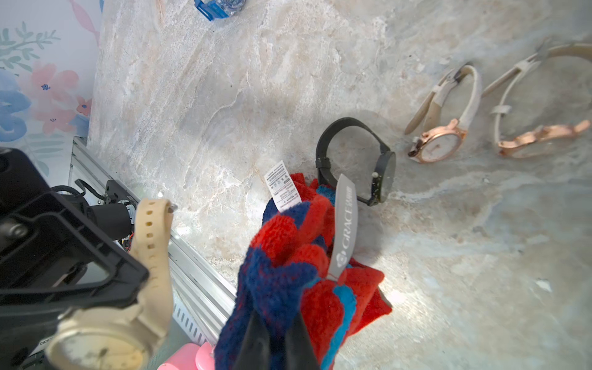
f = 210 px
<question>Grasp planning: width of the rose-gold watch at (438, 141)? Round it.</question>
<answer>0.04 meters.</answer>
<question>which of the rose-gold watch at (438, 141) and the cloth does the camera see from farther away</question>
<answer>The rose-gold watch.</answer>
